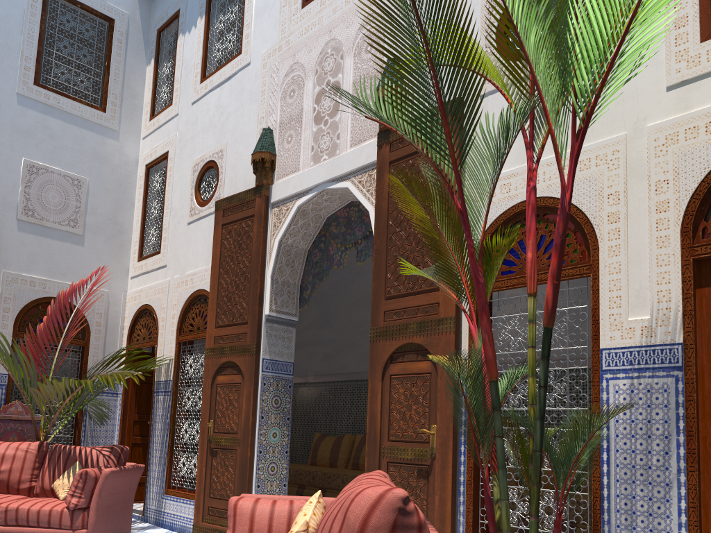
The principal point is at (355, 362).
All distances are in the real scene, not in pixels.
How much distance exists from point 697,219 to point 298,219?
253 cm

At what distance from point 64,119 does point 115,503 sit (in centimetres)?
374

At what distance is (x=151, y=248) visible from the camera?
590 cm

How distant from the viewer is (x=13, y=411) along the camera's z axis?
16.5 ft

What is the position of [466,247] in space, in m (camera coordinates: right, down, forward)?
(0.40, -0.42, 2.20)

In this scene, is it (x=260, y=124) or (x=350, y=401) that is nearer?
(x=260, y=124)

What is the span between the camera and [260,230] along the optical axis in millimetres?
4230

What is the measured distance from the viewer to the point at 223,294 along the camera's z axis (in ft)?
14.6

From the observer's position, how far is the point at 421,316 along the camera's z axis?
3.10 metres

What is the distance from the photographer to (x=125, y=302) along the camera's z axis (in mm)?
5854

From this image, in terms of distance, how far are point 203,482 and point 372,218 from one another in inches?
87.0

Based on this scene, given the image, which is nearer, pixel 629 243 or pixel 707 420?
pixel 707 420

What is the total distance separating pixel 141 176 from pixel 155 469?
288 cm

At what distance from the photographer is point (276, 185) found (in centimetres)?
424

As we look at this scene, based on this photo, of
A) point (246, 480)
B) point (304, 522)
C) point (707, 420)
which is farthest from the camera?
point (246, 480)

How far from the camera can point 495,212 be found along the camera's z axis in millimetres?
2918

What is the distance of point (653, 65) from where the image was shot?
96.7 inches

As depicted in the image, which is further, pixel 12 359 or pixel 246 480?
pixel 12 359

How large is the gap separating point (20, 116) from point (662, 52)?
5114mm

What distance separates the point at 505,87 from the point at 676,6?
910 millimetres

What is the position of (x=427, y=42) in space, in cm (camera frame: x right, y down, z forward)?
(21, -92, 176)

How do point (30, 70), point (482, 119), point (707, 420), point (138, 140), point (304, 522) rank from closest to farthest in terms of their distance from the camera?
point (304, 522) < point (707, 420) < point (482, 119) < point (30, 70) < point (138, 140)

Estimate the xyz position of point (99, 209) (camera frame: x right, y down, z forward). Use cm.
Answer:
(-241, -144, 574)
